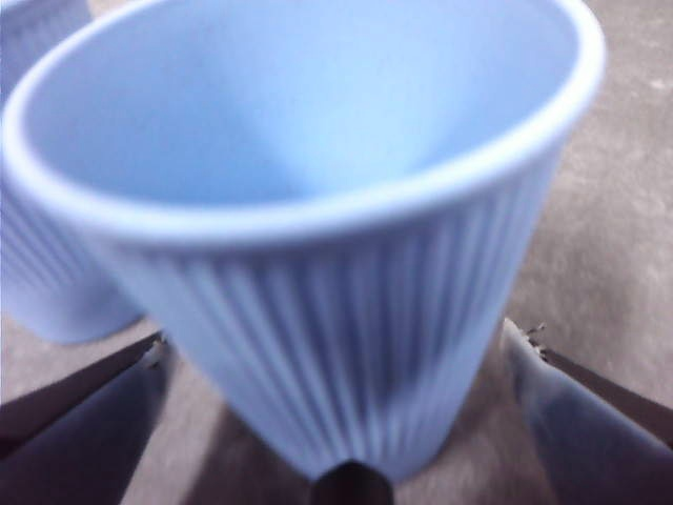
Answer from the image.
> What's the depth to the cup seen at 317,233?
4.3 centimetres
> I'd like to know how much farther the spot at pixel 298,22 is than the spot at pixel 641,398 from where the camera is.
2.5 centimetres
> Depth comparison between the spot at pixel 618,221 and the spot at pixel 88,384: which is farther?
the spot at pixel 618,221
> What is the depth value of the spot at pixel 341,98?
11.3 centimetres
> Which is farther from the spot the photo was taken from, the spot at pixel 162,359 or the spot at pixel 647,364?
the spot at pixel 647,364
> Distance from the cup seen at 317,233 to the spot at pixel 647,364?
13.8 centimetres
